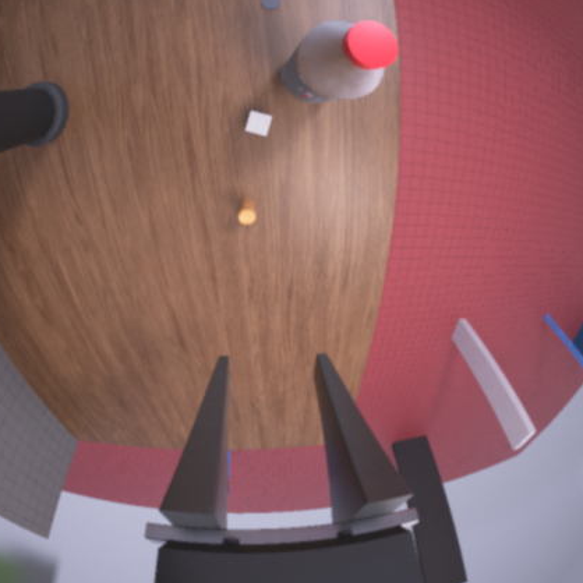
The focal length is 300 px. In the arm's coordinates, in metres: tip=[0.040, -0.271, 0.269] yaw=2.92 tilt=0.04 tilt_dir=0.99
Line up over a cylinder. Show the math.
Cylinder: at (247, 212)
Going straight down, the gripper lands at: (259, 200)
Gap right in the image ≈ -0.014 m
Gap up in the image ≈ 0.000 m
Image right, in the arm's axes = (cos(yaw), sin(yaw)) = (cos(2.92), sin(2.92)) = (-0.976, 0.220)
Image up, in the arm's axes = (-sin(yaw), cos(yaw)) = (-0.220, -0.976)
Move = gap right × image right + gap up × image up = -0.014 × (-0.976, 0.220) + 0.000 × (-0.220, -0.976) = (0.014, -0.003) m
Goal = tip + move = (0.040, -0.271) + (0.014, -0.003) = (0.054, -0.274) m
Distance to move = √(0.014² + (-0.003)²) = 0.014 m
Lined up already (within 0.02 m)? 0.014 < 0.02, so yes
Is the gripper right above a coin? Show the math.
Coin: at (271, 0)
Going straight down, the gripper lands at: (259, 200)
Gap right in the image ≈ 0.017 m
Gap up in the image ≈ 0.257 m
Image right, in the arm's axes = (cos(yaw), sin(yaw)) = (cos(2.92), sin(2.92)) = (-0.976, 0.220)
Image up, in the arm's axes = (-sin(yaw), cos(yaw)) = (-0.220, -0.976)
Move = gap right × image right + gap up × image up = 0.017 × (-0.976, 0.220) + 0.257 × (-0.220, -0.976) = (-0.073, -0.247) m
Goal = tip + move = (0.040, -0.271) + (-0.073, -0.247) = (-0.033, -0.518) m
Distance to move = √((-0.073)² + (-0.247)²) = 0.258 m
Lined up (within 0.02 m)? 0.258 ≥ 0.02, so no
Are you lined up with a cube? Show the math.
Cube: at (258, 123)
Going straight down, the gripper lands at: (259, 200)
Gap right in the image ≈ -0.001 m
Gap up in the image ≈ 0.099 m
Image right, in the arm's axes = (cos(yaw), sin(yaw)) = (cos(2.92), sin(2.92)) = (-0.976, 0.220)
Image up, in the arm's axes = (-sin(yaw), cos(yaw)) = (-0.220, -0.976)
Move = gap right × image right + gap up × image up = -0.001 × (-0.976, 0.220) + 0.099 × (-0.220, -0.976) = (-0.021, -0.097) m
Goal = tip + move = (0.040, -0.271) + (-0.021, -0.097) = (0.019, -0.368) m
Distance to move = √((-0.021)² + (-0.097)²) = 0.099 m
Lined up (within 0.02 m)? 0.099 ≥ 0.02, so no
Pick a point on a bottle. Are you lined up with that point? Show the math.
Bottle: at (332, 63)
Going straight down, the gripper lands at: (259, 200)
Gap right in the image ≈ 0.045 m
Gap up in the image ≈ 0.147 m
Image right, in the arm's axes = (cos(yaw), sin(yaw)) = (cos(2.92), sin(2.92)) = (-0.976, 0.220)
Image up, in the arm's axes = (-sin(yaw), cos(yaw)) = (-0.220, -0.976)
Move = gap right × image right + gap up × image up = 0.045 × (-0.976, 0.220) + 0.147 × (-0.220, -0.976) = (-0.076, -0.134) m
Goal = tip + move = (0.040, -0.271) + (-0.076, -0.134) = (-0.036, -0.405) m
Distance to move = √((-0.076)² + (-0.134)²) = 0.154 m
Lined up (within 0.02 m)? 0.154 ≥ 0.02, so no
